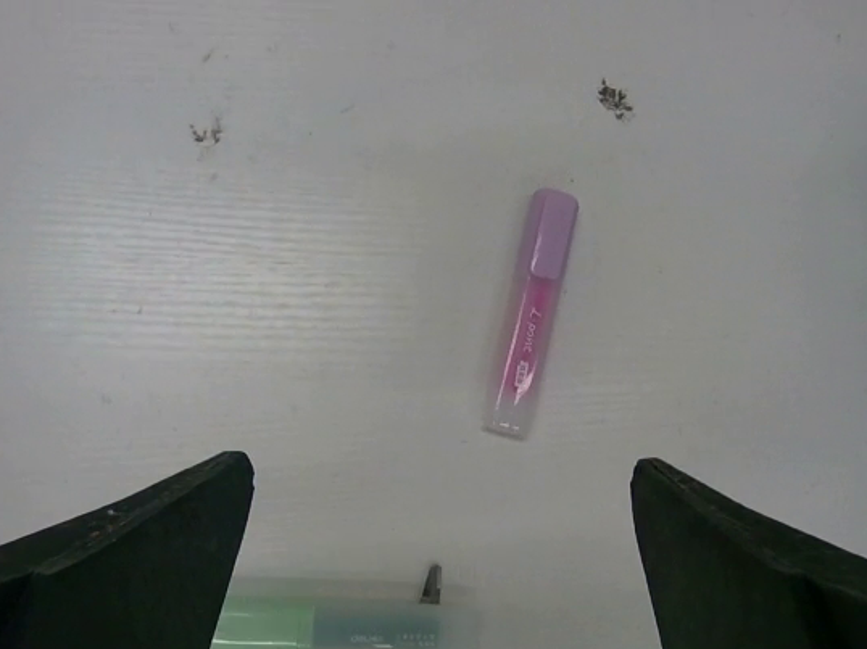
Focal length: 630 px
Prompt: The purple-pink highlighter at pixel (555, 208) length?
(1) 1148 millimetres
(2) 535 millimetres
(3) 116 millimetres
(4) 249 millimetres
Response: 3

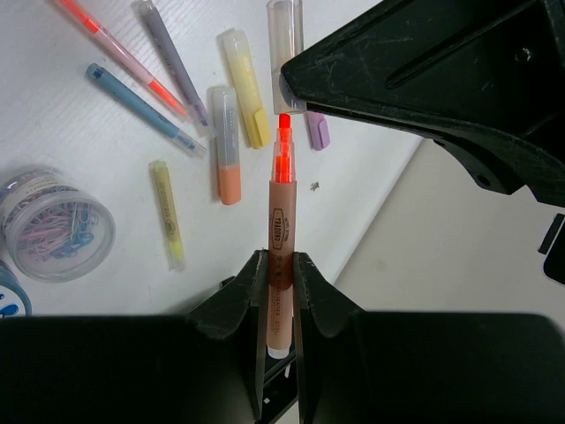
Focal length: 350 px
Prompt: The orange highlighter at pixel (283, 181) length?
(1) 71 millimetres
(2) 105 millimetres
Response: 2

